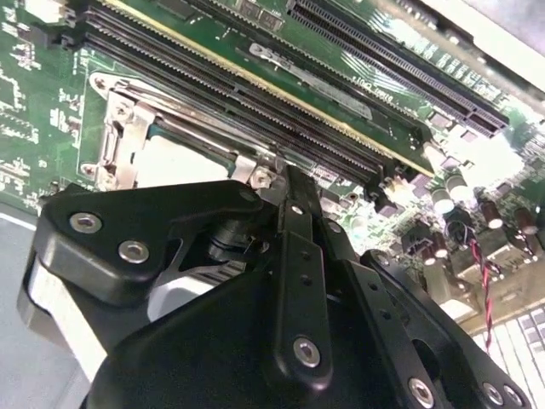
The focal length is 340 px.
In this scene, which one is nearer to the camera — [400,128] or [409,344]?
[409,344]

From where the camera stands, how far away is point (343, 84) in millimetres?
128

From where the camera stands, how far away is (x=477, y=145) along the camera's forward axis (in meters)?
0.142

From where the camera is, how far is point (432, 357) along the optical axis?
0.093 m

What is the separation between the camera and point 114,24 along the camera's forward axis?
0.412ft

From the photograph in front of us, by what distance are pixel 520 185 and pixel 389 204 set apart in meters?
0.063

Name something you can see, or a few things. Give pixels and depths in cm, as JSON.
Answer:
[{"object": "cpu", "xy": [174, 162], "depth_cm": 16.1}]

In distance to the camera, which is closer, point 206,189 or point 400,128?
point 206,189

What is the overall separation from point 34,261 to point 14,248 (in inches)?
6.72

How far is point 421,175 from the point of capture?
5.23 inches

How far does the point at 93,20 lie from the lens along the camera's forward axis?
0.408ft

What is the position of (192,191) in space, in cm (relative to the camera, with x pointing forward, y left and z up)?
(10.2, 2.4, 0.3)

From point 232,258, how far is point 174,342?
5.4cm

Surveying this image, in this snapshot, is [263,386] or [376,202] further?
[376,202]

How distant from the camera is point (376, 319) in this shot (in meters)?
0.079

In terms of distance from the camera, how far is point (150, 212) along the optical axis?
8.2cm

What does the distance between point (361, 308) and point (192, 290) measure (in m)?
0.173

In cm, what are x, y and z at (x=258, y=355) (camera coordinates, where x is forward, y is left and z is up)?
(6.5, 0.2, -3.0)
